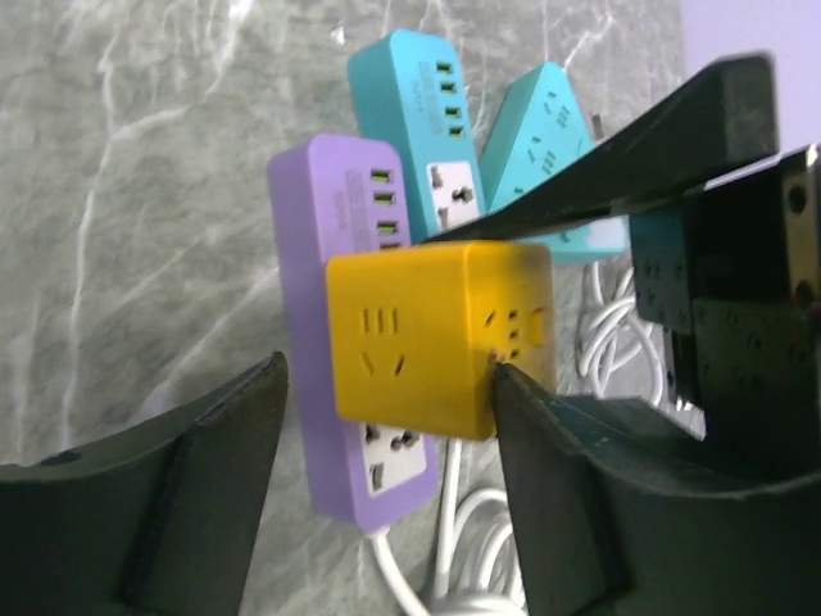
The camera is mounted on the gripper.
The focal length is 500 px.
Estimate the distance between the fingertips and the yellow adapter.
19 millimetres
